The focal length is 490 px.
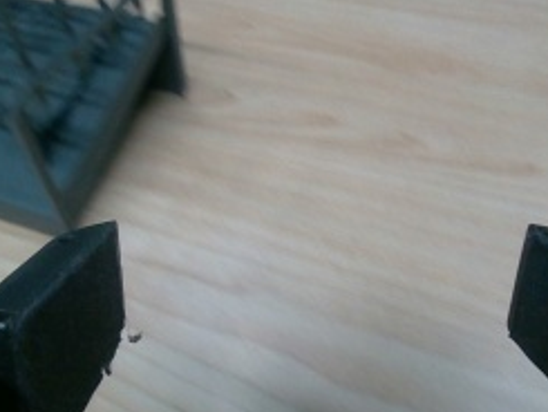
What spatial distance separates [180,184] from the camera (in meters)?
0.196

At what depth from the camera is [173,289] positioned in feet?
0.538

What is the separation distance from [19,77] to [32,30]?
0.025 m

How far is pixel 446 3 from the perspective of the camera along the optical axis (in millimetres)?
288

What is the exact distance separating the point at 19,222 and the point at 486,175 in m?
0.182

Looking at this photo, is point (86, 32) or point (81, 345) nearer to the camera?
point (81, 345)

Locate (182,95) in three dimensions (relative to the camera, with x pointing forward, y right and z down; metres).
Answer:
(0.233, -0.044, -0.052)

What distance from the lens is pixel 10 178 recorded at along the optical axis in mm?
177

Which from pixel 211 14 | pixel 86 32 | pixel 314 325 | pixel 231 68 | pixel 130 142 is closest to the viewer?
pixel 314 325

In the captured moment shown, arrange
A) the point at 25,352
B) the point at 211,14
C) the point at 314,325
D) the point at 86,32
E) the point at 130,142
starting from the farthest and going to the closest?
1. the point at 211,14
2. the point at 130,142
3. the point at 86,32
4. the point at 314,325
5. the point at 25,352

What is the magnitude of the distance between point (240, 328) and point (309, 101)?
0.386ft

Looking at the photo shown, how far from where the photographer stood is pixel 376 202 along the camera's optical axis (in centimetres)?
18.8

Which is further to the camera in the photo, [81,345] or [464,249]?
[464,249]

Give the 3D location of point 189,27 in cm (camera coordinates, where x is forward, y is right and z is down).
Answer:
(27.4, -4.7, -9.9)

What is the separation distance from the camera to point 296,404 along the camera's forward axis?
5.46 inches

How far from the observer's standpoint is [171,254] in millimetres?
174

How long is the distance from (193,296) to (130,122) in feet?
0.321

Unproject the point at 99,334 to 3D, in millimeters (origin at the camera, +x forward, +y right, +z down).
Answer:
(81, -30, 22)

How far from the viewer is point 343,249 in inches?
6.85

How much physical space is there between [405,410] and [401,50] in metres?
0.185

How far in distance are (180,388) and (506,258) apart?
0.389 feet

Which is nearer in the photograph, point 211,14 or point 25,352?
point 25,352

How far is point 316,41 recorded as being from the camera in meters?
0.263
